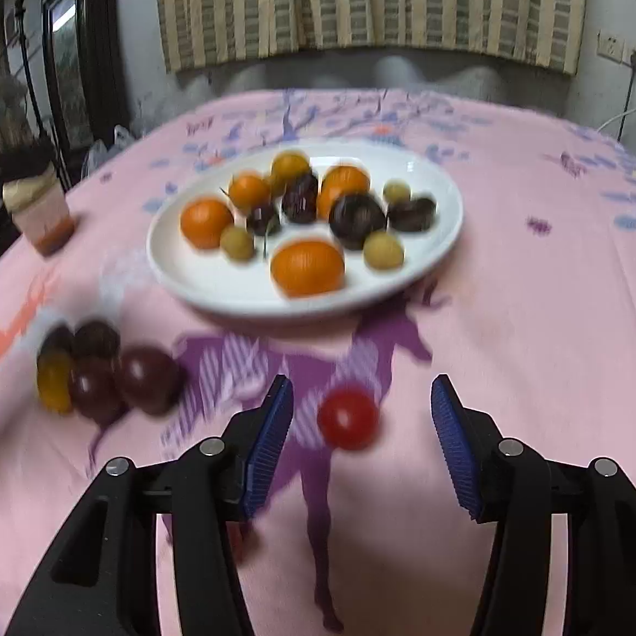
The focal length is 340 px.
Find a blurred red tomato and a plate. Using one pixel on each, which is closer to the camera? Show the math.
Blurred red tomato: pixel (348, 418), depth ≈ 14.1 cm
Plate: pixel (416, 264), depth ≈ 18.8 cm
Comparison: 14.1 < 18.8
Closer: blurred red tomato
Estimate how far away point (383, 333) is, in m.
0.20
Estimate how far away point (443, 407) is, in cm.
10.4
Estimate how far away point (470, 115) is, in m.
0.49
